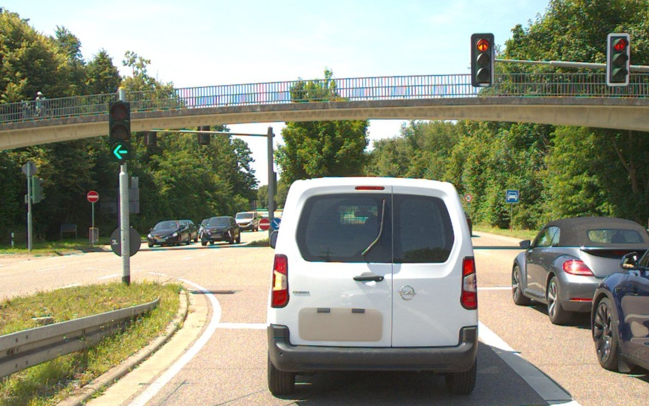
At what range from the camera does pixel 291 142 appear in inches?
1928

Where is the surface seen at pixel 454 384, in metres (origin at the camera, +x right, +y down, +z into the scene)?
(1.10, 1.47, 6.94)

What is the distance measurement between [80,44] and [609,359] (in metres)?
75.0

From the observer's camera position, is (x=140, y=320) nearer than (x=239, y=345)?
No

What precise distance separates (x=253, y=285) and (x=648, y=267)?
1163 centimetres

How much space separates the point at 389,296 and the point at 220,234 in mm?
39938

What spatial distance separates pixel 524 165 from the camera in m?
57.3

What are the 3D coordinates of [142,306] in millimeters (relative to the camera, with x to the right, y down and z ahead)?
(-2591, 1399, 11957)

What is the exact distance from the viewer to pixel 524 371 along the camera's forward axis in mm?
8089

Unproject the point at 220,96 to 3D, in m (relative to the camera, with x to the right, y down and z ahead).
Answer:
(-5.26, -5.14, 42.40)

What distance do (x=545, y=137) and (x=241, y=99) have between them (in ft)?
86.3

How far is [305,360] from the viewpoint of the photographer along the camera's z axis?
6474 millimetres

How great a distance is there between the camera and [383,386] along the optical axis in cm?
716

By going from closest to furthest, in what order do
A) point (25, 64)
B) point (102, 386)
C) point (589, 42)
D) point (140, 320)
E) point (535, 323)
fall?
point (102, 386) < point (140, 320) < point (535, 323) < point (589, 42) < point (25, 64)

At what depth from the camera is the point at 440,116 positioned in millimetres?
36839

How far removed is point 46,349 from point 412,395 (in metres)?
3.25

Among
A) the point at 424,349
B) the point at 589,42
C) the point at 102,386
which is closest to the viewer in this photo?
the point at 424,349

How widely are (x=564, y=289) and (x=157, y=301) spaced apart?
671 cm

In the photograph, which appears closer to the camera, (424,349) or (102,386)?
(424,349)

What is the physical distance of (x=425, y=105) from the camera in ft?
118

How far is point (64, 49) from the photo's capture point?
64.5 meters

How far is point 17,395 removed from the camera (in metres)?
6.59

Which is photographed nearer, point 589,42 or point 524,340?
point 524,340
